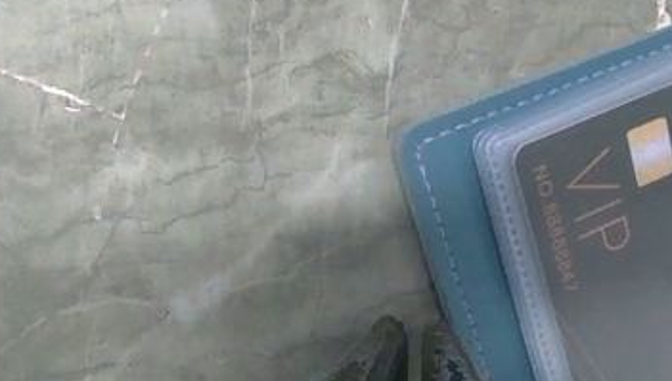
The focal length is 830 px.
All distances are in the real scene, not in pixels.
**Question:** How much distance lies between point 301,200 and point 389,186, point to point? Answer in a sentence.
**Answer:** The Euclidean distance from point 301,200 to point 389,186 measures 0.015 metres.

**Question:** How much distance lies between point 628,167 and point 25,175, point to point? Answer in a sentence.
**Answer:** The Euclidean distance from point 628,167 to point 25,175 measures 0.101 metres.

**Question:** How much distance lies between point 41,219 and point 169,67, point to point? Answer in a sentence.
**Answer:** The Euclidean distance from point 41,219 to point 169,67 measures 0.030 metres.

